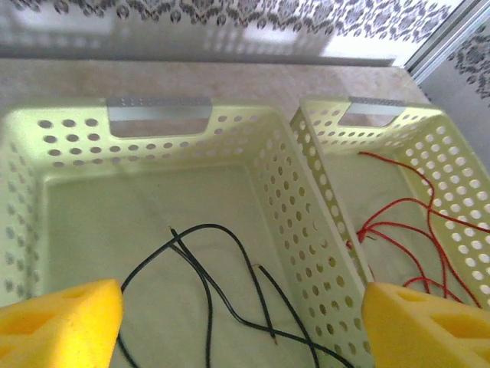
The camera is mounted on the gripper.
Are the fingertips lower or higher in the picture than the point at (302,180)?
lower
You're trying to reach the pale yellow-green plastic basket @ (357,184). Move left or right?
right
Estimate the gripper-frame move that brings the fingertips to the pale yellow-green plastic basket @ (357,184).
14.1 centimeters right, 8.6 centimeters down, 26.2 centimeters forward
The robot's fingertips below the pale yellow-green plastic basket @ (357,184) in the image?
yes
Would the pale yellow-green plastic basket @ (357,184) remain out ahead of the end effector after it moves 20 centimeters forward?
yes
